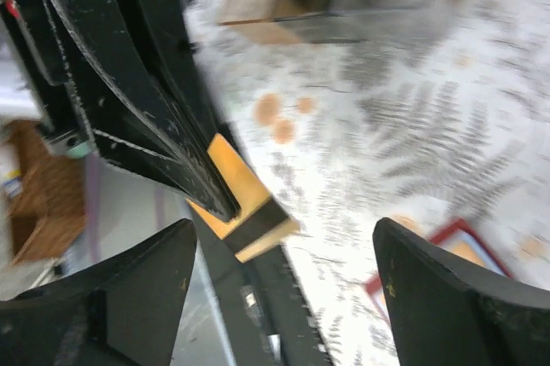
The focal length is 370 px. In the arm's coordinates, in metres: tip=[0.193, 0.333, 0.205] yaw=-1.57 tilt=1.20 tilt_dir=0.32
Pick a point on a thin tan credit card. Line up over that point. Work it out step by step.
Thin tan credit card: at (254, 232)
Where the gripper would land: (439, 240)
Error right in the picture ≈ -0.033 m
Error up in the picture ≈ -0.001 m
Picture right, in the arm's axes = (cos(yaw), sin(yaw)) = (cos(-1.57), sin(-1.57)) = (0.001, -1.000)
Picture up, in the arm's axes = (-sin(yaw), cos(yaw)) = (1.000, 0.001)
Move = error right × picture right + error up × picture up = -0.033 × (0.001, -1.000) + (-0.001) × (1.000, 0.001) = (-0.001, 0.033) m
Target = tip + move = (0.193, 0.333) + (-0.001, 0.033) = (0.192, 0.366) m
Length of the move = √((-0.001)² + 0.033²) = 0.033 m
Lined up before the move (within 0.02 m)? 0.033 ≥ 0.02, so no
